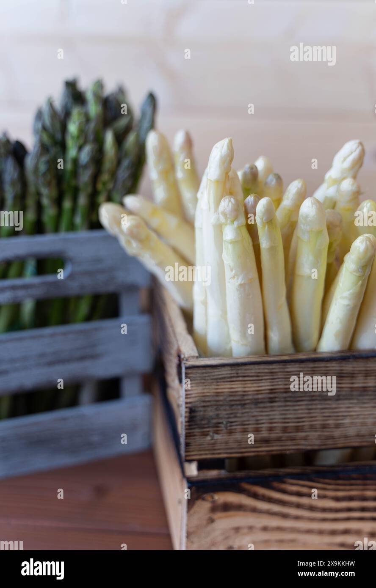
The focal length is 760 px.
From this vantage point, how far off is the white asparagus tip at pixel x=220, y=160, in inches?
It's 19 in away.

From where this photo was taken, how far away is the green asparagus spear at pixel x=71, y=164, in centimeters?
About 63 cm from the camera.

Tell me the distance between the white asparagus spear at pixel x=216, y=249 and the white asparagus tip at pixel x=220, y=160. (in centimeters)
Looks like 6 cm.

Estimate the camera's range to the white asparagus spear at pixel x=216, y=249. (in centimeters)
The depth is 50 cm.

